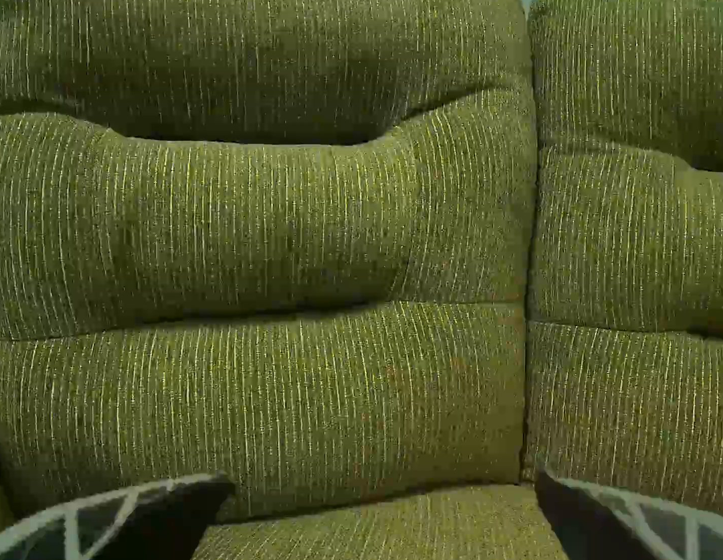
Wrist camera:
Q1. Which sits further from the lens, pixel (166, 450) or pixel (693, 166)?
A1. pixel (693, 166)

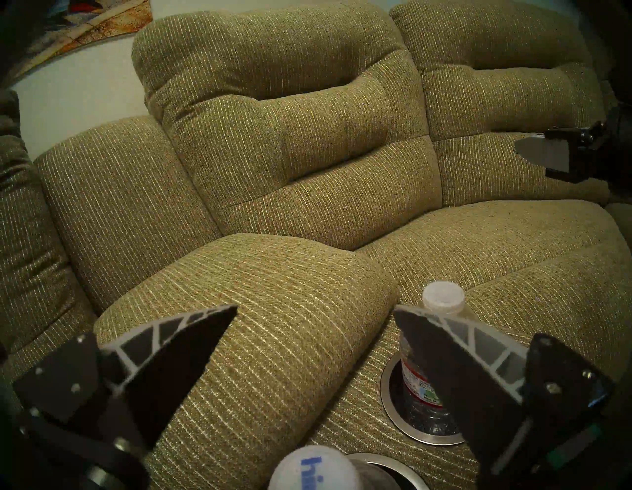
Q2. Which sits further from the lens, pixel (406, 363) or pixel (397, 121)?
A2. pixel (397, 121)

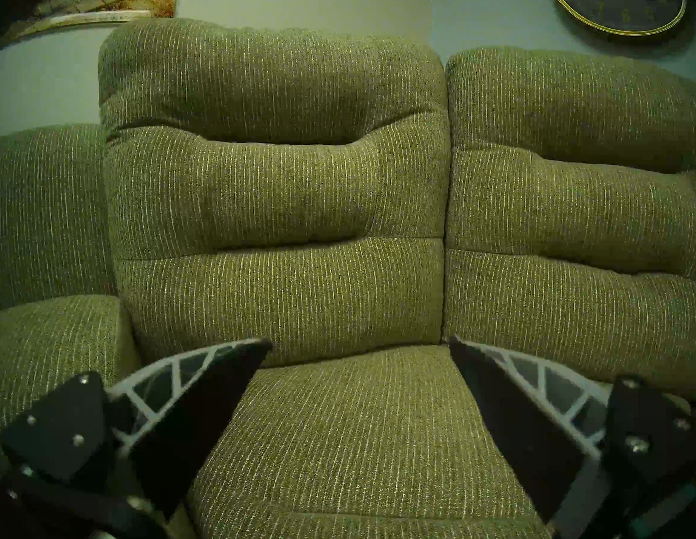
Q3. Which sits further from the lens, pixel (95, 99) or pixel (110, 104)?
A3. pixel (95, 99)

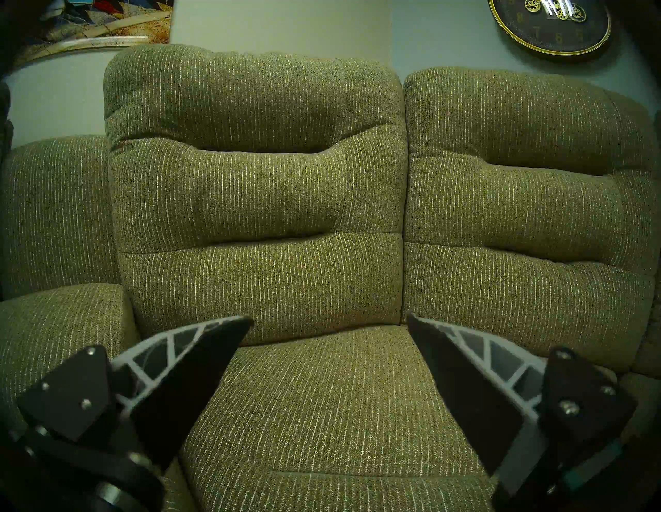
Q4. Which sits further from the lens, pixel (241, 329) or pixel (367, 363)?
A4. pixel (367, 363)

